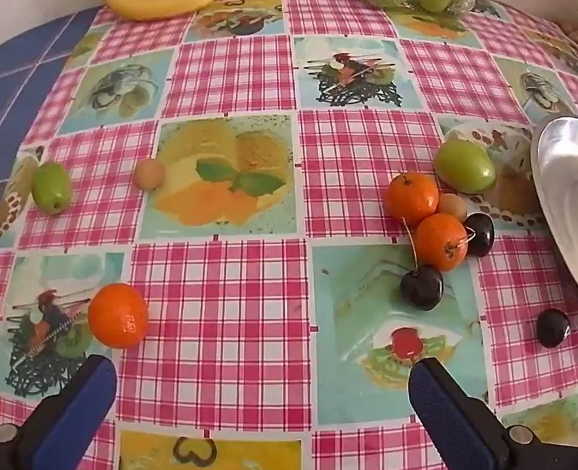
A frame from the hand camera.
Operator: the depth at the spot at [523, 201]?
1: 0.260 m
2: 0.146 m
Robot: 1
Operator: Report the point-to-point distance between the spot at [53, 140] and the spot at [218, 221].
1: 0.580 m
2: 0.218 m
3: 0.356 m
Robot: 2
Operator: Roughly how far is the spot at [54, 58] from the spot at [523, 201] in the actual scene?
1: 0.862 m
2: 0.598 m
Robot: 2
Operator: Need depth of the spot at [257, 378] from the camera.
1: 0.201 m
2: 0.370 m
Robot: 1
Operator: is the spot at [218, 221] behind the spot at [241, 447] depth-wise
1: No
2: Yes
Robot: 2
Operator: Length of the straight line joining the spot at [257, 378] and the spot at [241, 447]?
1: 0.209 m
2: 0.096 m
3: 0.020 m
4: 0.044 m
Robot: 4
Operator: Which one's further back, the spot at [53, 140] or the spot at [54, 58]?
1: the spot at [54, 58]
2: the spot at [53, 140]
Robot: 1
